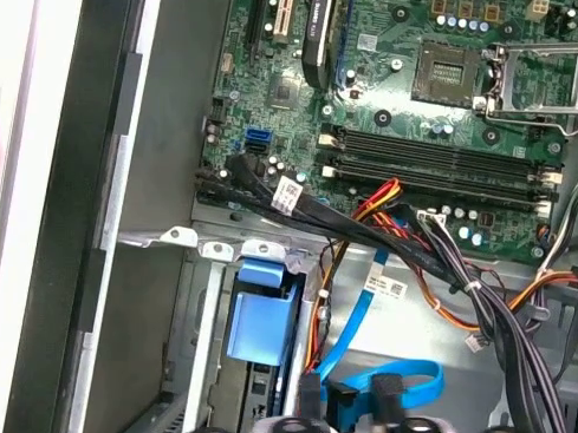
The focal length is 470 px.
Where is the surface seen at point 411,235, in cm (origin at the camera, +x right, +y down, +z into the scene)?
(7.1, 1.1, 26.7)

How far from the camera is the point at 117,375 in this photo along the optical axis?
10.14 inches

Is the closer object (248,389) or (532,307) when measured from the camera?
(248,389)

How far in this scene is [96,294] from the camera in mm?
182

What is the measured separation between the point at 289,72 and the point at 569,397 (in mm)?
298

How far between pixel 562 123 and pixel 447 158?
3.03 inches

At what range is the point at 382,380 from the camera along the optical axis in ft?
0.49

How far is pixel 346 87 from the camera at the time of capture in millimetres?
326

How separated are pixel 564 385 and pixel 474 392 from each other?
0.06 meters

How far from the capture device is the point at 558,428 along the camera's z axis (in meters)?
0.21

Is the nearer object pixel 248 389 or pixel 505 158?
pixel 248 389

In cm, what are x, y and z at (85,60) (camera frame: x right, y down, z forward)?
(-7.6, -5.8, 17.9)

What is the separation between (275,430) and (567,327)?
21.7 centimetres

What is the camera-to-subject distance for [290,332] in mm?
195

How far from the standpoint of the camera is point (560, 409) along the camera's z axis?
0.22 m

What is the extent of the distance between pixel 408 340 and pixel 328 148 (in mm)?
148

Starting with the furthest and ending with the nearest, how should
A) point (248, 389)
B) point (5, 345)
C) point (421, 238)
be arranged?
point (5, 345)
point (421, 238)
point (248, 389)

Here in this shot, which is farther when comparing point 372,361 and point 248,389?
point 372,361

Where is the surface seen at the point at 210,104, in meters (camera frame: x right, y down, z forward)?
(-0.054, -0.078, 0.329)

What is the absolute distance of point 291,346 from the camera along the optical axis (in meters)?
0.20

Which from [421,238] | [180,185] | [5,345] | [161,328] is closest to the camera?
[421,238]

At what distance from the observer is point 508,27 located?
1.024 ft

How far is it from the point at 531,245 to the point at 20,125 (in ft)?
1.27
